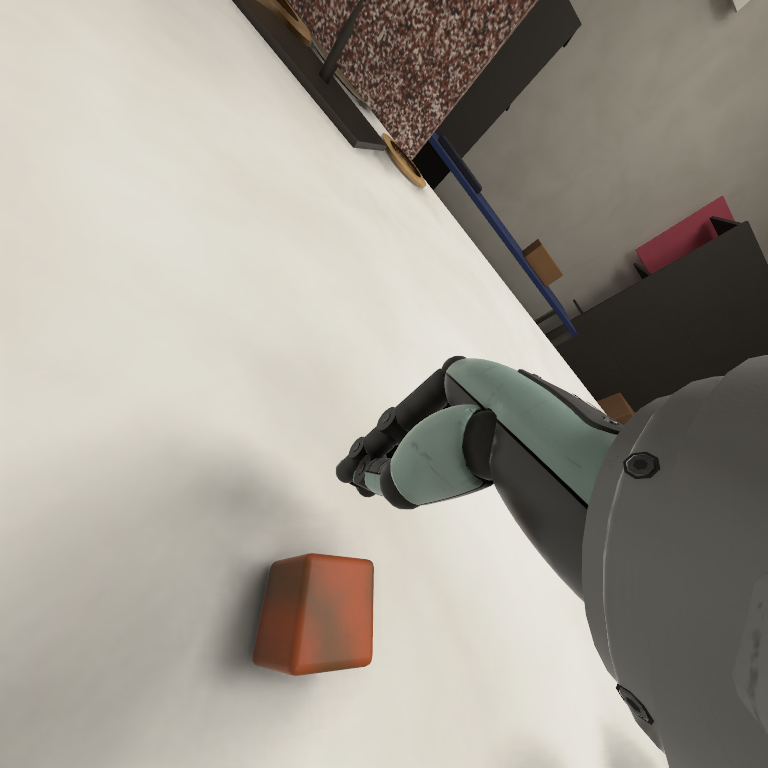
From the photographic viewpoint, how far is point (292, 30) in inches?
28.44

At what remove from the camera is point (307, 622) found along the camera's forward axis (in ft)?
0.43

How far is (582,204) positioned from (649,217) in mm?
688

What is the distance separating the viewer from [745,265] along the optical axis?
2.61 m

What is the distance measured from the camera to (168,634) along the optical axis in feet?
0.43

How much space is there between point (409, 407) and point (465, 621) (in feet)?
0.77

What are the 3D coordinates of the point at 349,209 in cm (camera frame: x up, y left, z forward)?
(29.7, 5.9, 49.5)

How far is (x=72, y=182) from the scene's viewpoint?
197 mm

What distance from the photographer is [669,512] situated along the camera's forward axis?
1.27 inches

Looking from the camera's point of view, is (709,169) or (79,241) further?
(709,169)

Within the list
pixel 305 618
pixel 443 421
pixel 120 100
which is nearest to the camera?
pixel 443 421

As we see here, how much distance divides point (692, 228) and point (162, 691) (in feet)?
15.01

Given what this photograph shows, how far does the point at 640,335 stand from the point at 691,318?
415mm

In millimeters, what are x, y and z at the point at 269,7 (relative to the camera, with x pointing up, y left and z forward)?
(892, 271, 688)

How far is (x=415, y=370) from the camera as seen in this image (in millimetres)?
391

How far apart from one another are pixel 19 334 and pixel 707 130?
4.61 m

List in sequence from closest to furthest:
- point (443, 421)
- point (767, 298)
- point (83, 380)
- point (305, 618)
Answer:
point (443, 421)
point (305, 618)
point (83, 380)
point (767, 298)

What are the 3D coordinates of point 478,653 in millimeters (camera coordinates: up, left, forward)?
(-224, -79, 242)

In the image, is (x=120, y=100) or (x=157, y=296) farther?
(x=120, y=100)

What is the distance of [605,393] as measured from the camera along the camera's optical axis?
367.2cm

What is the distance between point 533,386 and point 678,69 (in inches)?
173.02

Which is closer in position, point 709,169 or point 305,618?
point 305,618

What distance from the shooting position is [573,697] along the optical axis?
0.973ft
